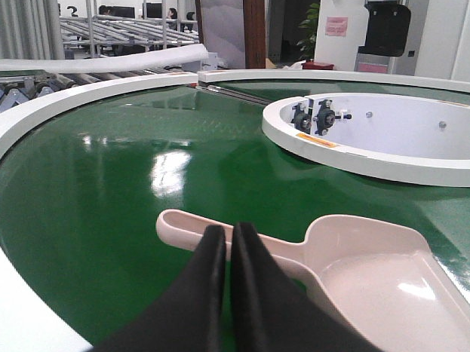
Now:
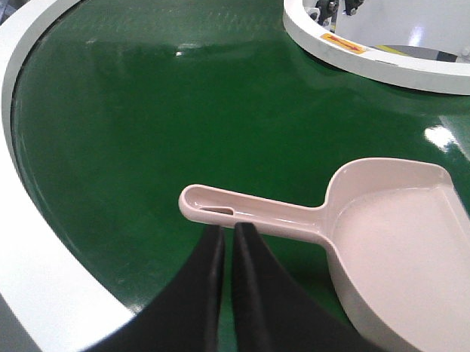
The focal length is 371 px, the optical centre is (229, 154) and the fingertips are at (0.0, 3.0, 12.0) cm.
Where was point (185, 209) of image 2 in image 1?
[161, 227]
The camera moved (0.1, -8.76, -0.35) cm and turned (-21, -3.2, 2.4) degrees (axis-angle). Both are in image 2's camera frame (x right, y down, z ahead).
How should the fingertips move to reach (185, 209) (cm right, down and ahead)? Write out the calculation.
Match in image 1: (161, 227)
Lens distortion: small
Without the rotation = (161, 227) rotated by (21, 3.2, -2.4) degrees = (183, 92)
Shift in y = 92 - 209 = -117 px
Pixels from centre = 92 - 154 = -62 px
Depth = (focal length * move down - pixels from centre * move ahead) / shift = (371 * (-8.76) - (-62) * (-0.35)) / (-117) = (-3249.96 - 21.7) / (-117) = -3271.66 / (-117) = 28.0 cm
Right of the camera = (x - centre x) * depth / focal length = (185 - 229) * 28.0 / 371 = -3.3 cm
Down from the camera = (y - centre y) * depth / focal length = (209 - 154) * 28.0 / 371 = 4.2 cm
Offset = (right, down, depth) - fingertips = (-3.3, 4.2, 28.0) - (0.0, 3.0, 12.0) = (-3.3, 1.2, 16.0) cm
Is that point where the fingertips would close? no
